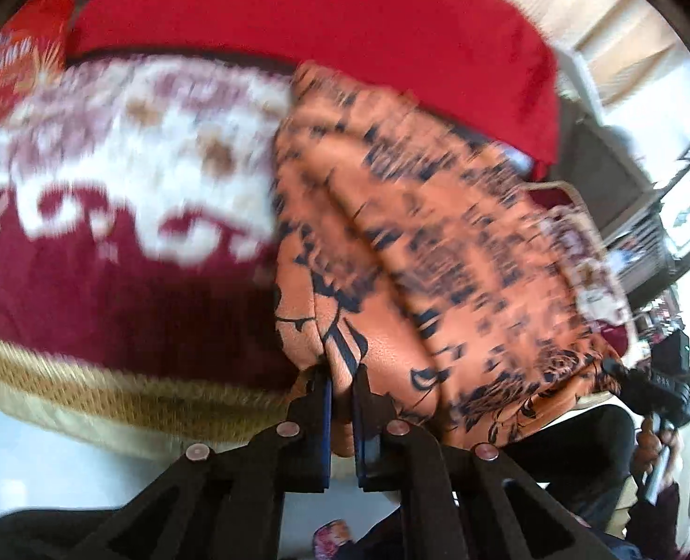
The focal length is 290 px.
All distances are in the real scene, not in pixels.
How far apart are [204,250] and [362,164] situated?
15.5 cm

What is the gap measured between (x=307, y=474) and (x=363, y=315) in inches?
3.75

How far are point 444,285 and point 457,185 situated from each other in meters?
0.16

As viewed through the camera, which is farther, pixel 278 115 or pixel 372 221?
pixel 278 115

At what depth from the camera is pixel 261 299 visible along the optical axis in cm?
16.8

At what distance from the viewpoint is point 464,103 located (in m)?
0.51

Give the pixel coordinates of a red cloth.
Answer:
(337, 26)

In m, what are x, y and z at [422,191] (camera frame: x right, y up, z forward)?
(0.074, 0.085, 0.260)

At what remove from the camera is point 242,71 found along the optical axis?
350 millimetres

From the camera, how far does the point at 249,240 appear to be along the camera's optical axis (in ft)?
0.61

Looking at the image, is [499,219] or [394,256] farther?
[499,219]

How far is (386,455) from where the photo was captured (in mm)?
72

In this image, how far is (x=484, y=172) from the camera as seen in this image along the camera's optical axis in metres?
0.37

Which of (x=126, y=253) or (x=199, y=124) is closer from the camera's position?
(x=126, y=253)

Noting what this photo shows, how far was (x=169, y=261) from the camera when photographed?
151 mm

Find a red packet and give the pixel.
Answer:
(13,65)

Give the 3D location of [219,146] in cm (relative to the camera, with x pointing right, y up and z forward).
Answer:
(-11.4, 12.6, 23.0)

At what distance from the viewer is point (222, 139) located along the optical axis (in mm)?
237

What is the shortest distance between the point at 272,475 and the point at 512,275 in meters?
0.30
